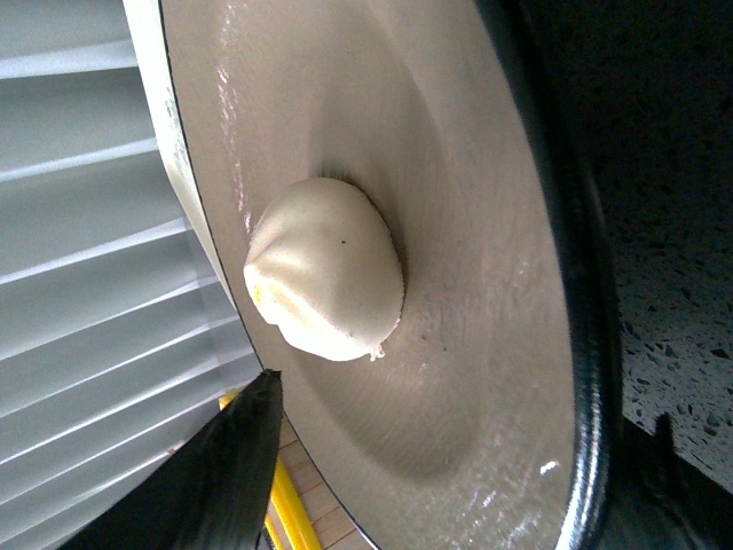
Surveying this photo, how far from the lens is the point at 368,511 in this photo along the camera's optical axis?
0.554ft

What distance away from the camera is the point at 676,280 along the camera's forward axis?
0.289 feet

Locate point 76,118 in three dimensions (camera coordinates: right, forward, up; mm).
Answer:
(-357, 555, 199)

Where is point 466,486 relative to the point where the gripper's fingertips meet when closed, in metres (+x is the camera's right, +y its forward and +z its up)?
(0.017, 0.011, -0.028)

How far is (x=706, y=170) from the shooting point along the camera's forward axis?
77 mm

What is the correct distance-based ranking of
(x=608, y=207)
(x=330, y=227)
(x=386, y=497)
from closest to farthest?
(x=608, y=207), (x=330, y=227), (x=386, y=497)

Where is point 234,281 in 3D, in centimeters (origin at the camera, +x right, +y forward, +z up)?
(-6.9, 23.7, 0.0)

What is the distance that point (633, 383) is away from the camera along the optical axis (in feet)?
0.345

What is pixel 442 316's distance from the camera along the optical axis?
4.82 inches

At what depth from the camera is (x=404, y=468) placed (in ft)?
0.496

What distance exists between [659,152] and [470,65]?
0.047 m

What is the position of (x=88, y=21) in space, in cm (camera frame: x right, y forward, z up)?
(-29.8, 48.3, 27.8)

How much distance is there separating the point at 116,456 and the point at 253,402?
1221 millimetres

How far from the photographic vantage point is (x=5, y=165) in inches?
20.79

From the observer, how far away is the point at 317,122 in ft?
0.496

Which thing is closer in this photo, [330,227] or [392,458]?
[330,227]

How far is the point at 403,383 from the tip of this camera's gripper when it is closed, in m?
0.058

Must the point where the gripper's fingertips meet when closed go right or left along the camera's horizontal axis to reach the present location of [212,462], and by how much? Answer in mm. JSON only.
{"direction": "left", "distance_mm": 31}

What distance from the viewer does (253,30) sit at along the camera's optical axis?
0.151 meters

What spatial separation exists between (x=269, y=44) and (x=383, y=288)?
0.299 ft

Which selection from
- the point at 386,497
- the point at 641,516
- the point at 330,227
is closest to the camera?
the point at 641,516

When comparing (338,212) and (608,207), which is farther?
(338,212)

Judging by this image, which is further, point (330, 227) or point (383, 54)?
point (330, 227)

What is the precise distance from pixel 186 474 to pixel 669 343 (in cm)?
9.5

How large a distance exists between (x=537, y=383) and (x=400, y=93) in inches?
2.89

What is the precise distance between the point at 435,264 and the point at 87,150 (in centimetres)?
59.9

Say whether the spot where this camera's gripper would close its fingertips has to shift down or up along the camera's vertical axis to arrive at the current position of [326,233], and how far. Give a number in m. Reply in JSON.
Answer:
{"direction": "up", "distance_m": 0.035}
